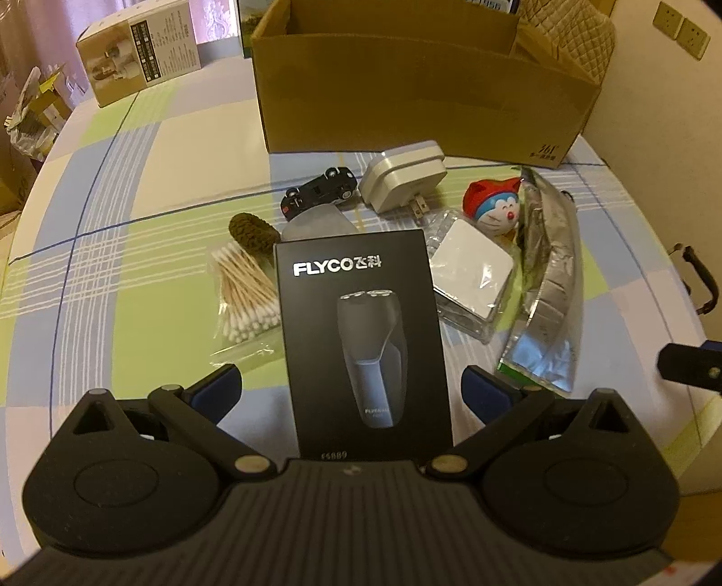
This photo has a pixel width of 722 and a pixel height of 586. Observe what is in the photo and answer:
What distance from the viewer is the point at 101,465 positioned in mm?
47

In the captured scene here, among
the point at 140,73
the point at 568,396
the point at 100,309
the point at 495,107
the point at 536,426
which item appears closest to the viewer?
the point at 536,426

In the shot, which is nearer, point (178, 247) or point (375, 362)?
point (375, 362)

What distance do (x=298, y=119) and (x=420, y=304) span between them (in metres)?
0.21

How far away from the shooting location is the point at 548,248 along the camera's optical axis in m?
0.20

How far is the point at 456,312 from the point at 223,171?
0.828ft

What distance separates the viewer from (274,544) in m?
0.04

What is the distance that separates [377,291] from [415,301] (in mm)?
20

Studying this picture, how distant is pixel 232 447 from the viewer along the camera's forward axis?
0.214 ft

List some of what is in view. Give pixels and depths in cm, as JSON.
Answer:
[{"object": "black FLYCO shaver box", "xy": [361, 334], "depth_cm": 16.1}, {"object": "small product box", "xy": [140, 50], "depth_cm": 32.8}, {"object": "white plug adapter", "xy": [404, 176], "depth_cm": 23.6}, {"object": "toy car", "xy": [318, 187], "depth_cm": 27.3}]

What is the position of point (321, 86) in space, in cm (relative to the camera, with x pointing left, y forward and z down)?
(2.6, 24.8, -16.9)

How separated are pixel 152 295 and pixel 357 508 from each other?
25.1cm

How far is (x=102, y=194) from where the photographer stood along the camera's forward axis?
0.937 ft

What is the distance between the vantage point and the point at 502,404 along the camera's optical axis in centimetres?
10.2

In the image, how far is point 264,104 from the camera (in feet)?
0.85

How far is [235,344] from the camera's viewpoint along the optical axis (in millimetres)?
223

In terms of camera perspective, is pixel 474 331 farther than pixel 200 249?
No

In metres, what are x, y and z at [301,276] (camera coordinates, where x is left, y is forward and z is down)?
(0.025, 0.165, -0.005)
